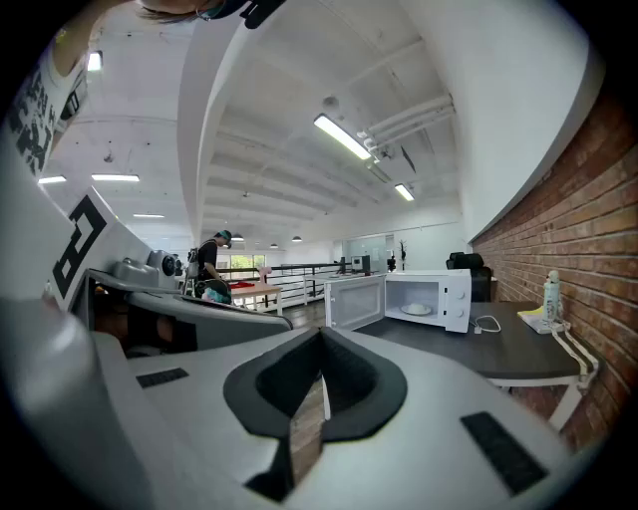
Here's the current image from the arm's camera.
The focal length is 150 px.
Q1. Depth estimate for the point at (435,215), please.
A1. Approximately 3.96 m.

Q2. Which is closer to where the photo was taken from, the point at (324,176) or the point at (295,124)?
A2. Closer: the point at (295,124)

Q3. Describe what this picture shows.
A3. A fisheye view past a grey gripper shows an open white microwave on a dark table beside a brick wall, with a person standing near another table in a large white room.

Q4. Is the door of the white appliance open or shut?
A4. Open

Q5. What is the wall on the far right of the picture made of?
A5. Red brick

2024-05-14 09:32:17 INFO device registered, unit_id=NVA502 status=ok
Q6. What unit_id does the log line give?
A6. NVA502

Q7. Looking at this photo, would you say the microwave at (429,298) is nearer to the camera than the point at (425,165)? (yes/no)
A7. yes

